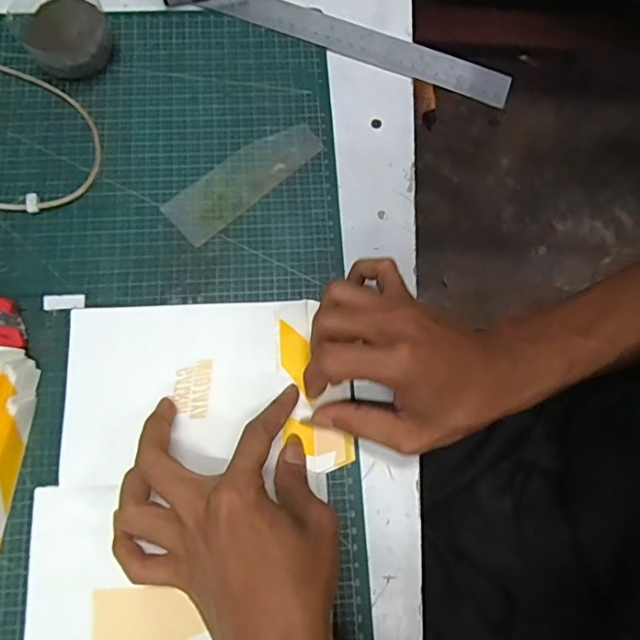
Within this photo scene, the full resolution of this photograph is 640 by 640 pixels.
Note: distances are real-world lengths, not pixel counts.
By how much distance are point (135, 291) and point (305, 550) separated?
209mm

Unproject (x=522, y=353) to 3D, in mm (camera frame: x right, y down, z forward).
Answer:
(122, 20, 318)

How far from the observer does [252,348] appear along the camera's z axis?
1.164ft

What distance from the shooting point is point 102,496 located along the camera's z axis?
32.9 centimetres

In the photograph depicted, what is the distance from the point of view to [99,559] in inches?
12.55

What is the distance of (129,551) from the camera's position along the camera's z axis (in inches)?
11.73

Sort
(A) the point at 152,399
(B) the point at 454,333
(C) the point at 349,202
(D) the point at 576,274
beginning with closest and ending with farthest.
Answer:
(B) the point at 454,333
(A) the point at 152,399
(C) the point at 349,202
(D) the point at 576,274

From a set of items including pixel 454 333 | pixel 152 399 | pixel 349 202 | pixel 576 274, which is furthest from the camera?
pixel 576 274

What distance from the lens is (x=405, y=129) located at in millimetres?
412

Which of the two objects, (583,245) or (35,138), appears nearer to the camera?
(35,138)

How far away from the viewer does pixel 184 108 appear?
1.331ft

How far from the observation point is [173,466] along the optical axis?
0.296m

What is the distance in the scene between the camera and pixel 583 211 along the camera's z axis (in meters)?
1.138

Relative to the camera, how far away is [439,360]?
0.953ft

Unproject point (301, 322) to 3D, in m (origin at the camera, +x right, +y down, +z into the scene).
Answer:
(-0.013, 0.002, 0.359)

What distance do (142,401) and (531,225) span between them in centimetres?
100.3

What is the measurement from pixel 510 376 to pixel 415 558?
130 millimetres

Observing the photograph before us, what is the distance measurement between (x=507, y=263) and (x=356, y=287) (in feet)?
2.834

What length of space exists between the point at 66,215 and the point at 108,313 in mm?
83

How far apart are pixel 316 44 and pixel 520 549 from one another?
426mm

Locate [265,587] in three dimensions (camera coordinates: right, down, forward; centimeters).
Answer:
(-2.6, 12.8, 25.2)

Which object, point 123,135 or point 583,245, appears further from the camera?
point 583,245

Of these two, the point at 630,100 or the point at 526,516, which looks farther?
the point at 630,100
